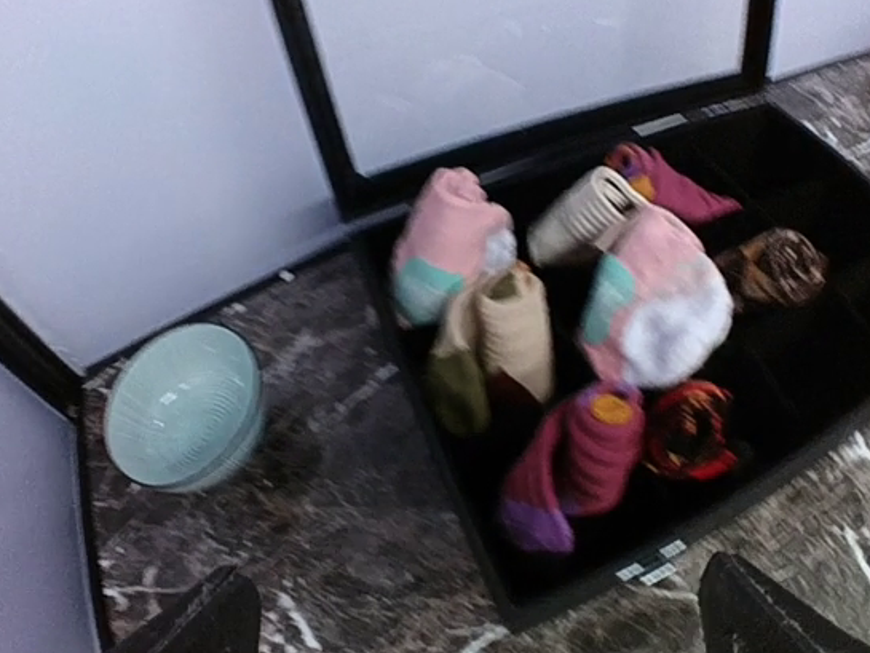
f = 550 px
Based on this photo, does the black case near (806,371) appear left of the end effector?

nope

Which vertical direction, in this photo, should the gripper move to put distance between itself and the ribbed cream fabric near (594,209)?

down

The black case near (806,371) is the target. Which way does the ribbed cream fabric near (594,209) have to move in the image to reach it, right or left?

right

